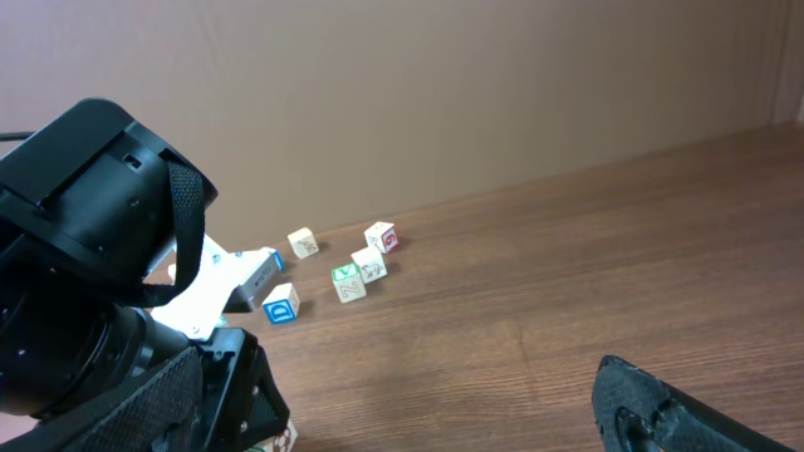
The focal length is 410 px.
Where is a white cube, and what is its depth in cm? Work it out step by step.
Position in the image: (369, 261)
Edges: (363, 248), (376, 278)
Size in pixels = sqrt((376 - 363)^2 + (278 - 248)^2) = 33 px
True size: about 3.9 cm
Distance from the camera = focal length * true size / size in pixels = 410 * 3.9 / 33 = 48.5 cm
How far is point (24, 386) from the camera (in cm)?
15.2
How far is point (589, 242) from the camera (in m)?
0.44
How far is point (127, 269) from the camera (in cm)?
16.6
